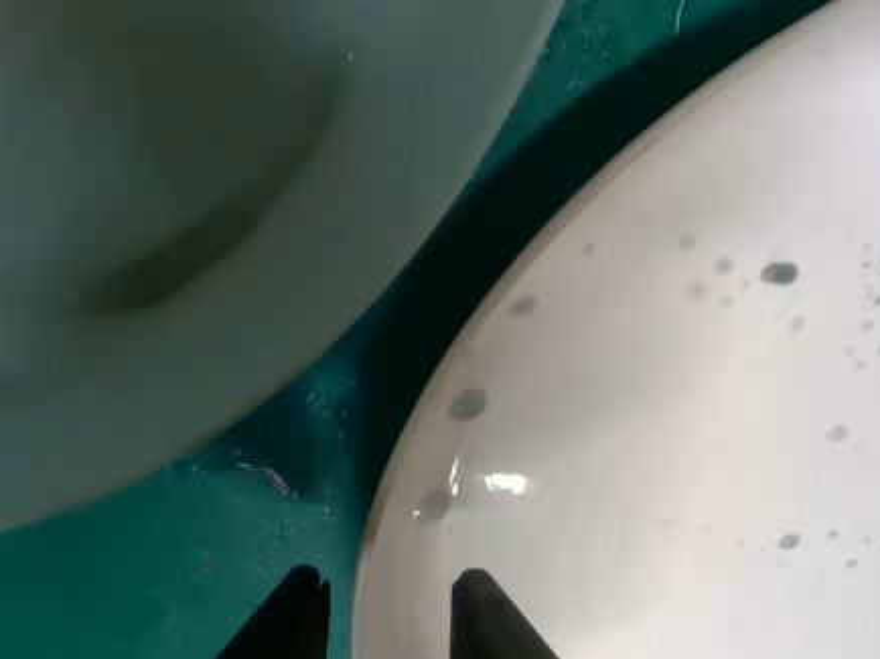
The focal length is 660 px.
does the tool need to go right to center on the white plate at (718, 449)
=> yes
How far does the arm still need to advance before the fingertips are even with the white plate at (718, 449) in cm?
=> 1.4
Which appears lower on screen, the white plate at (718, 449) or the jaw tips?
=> the jaw tips
